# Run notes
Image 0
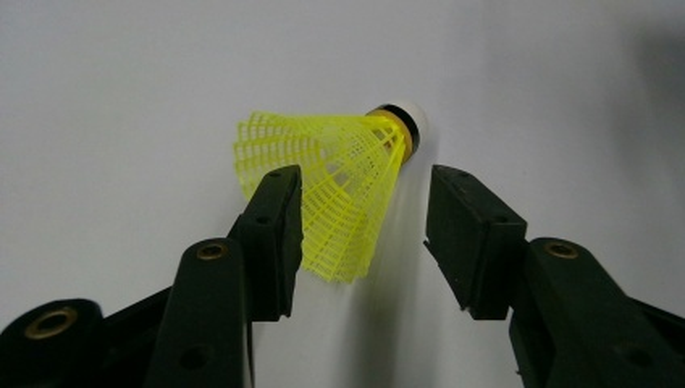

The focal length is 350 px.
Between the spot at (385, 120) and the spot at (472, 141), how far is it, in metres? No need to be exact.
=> 0.05
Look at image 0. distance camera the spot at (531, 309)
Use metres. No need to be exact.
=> 0.07
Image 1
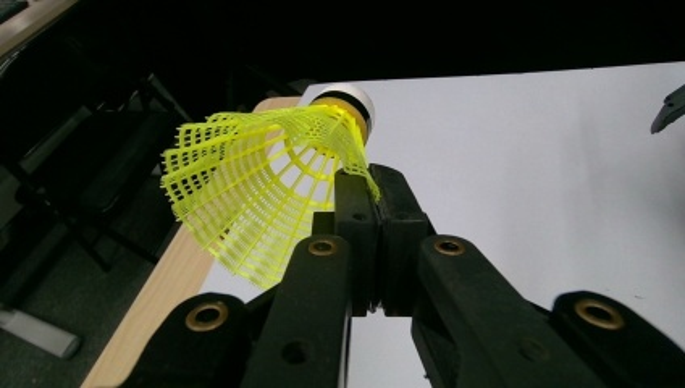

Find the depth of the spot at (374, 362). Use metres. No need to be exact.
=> 0.28
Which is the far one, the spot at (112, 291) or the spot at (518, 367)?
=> spot at (112, 291)
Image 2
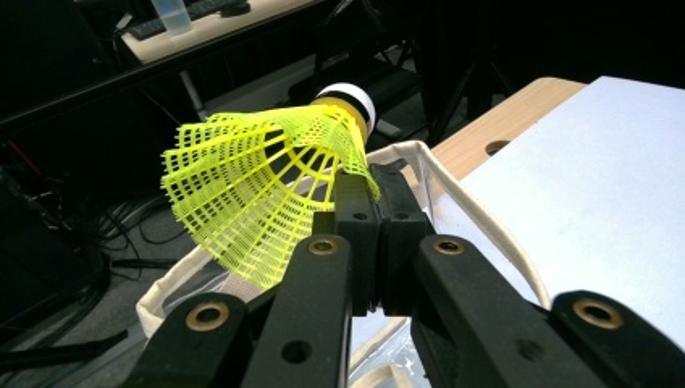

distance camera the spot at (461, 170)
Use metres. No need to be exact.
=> 0.52
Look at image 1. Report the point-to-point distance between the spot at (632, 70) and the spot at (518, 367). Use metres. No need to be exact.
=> 0.49
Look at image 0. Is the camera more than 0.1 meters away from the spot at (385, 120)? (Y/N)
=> Y
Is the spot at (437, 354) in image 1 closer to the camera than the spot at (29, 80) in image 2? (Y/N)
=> Y
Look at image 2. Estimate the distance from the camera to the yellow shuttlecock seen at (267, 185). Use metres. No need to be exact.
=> 0.16
